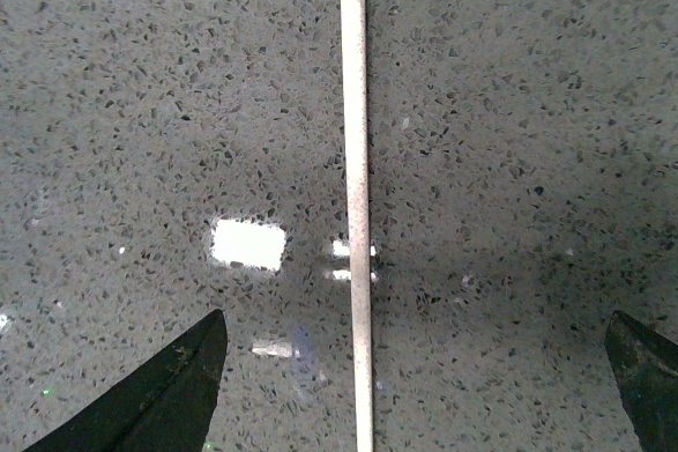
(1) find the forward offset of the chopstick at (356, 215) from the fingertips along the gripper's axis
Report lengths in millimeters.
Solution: About 49 mm
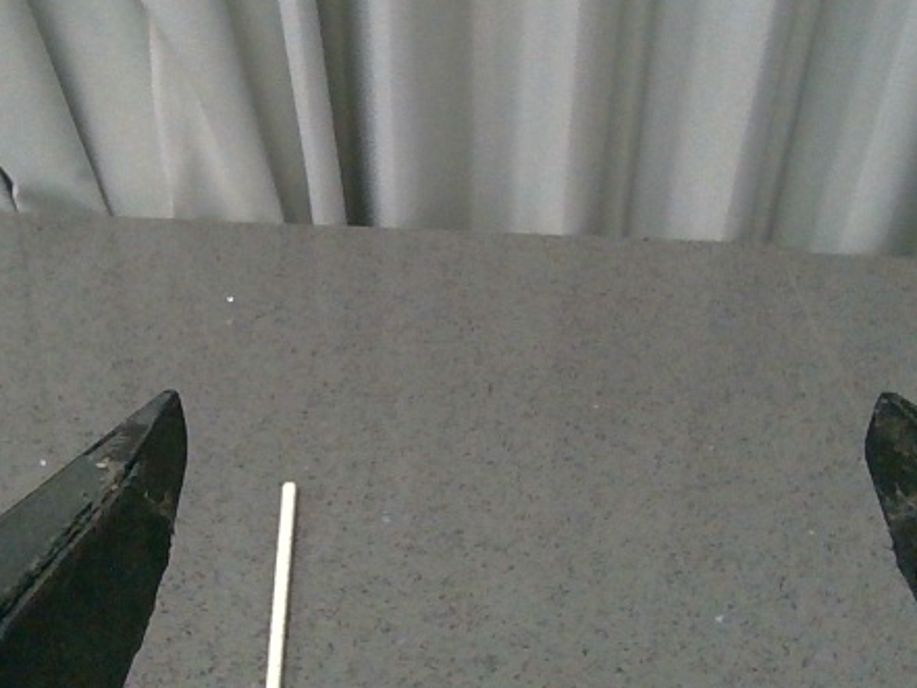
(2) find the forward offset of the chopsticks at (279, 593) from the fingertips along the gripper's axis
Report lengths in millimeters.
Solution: About 178 mm
